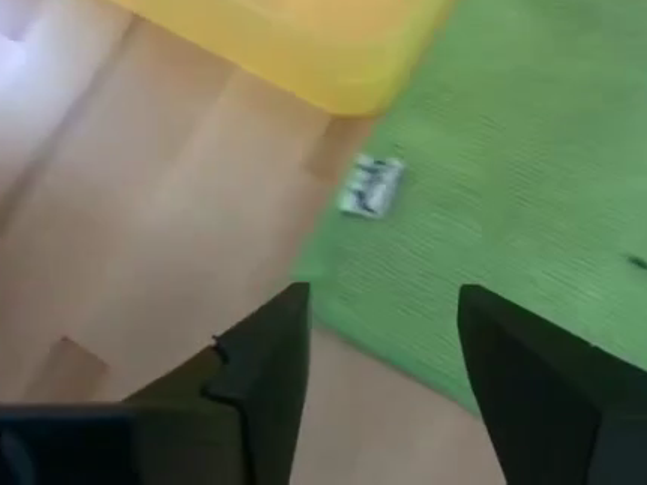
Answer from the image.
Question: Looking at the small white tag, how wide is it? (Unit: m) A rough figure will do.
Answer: Approx. 0.02 m

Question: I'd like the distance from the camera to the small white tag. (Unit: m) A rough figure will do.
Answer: Approx. 0.18 m

